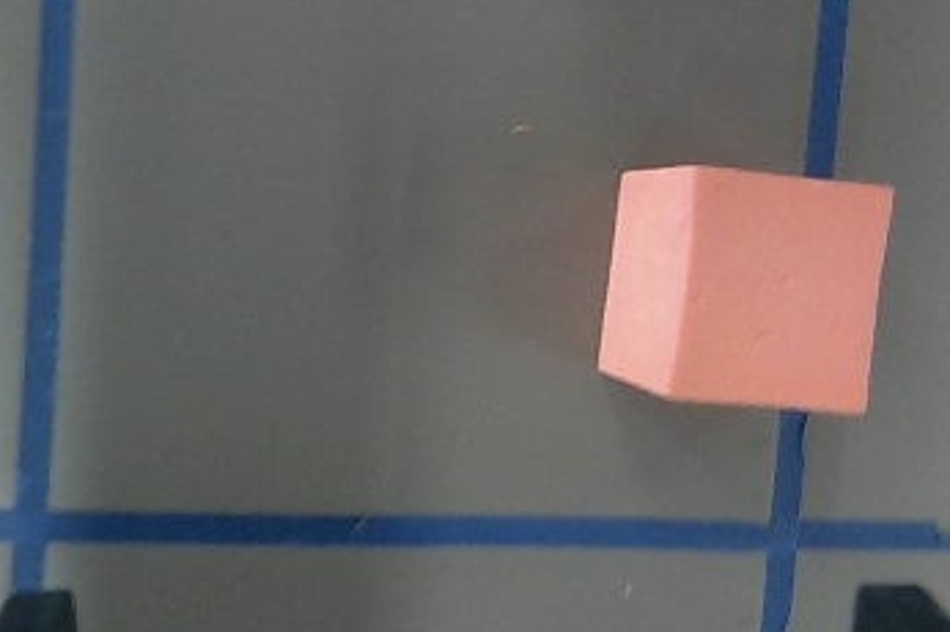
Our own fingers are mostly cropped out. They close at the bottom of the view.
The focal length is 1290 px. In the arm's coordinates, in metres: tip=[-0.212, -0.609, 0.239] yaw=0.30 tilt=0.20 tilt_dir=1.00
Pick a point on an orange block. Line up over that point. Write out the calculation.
Orange block: pixel (745, 273)
Spot straight below the gripper: (303, 379)
Gap right in the picture ≈ 0.115 m
Gap up in the picture ≈ 0.033 m
Picture right, in the arm's axes = (cos(yaw), sin(yaw)) = (cos(0.30), sin(0.30)) = (0.955, 0.296)
Picture up, in the arm's axes = (-sin(yaw), cos(yaw)) = (-0.296, 0.955)
Move = gap right × picture right + gap up × picture up = 0.115 × (0.955, 0.296) + 0.033 × (-0.296, 0.955) = (0.100, 0.066) m
Target = tip + move = (-0.212, -0.609) + (0.100, 0.066) = (-0.112, -0.543) m
Length of the move = √(0.100² + 0.066²) = 0.120 m
Lined up already (within 0.02 m)? 0.120 ≥ 0.02, so no
